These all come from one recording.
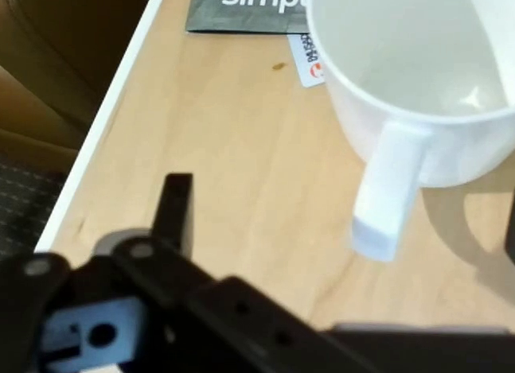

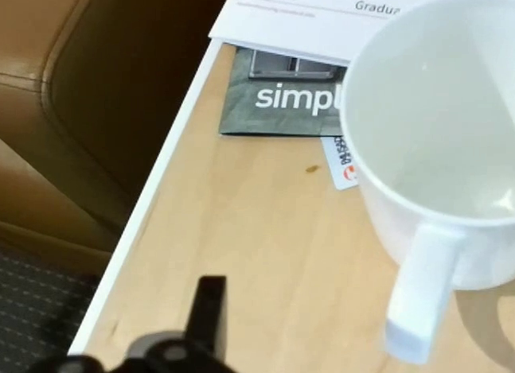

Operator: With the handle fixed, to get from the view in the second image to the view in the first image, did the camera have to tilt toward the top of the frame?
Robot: No.
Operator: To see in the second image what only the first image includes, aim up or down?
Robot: Down.
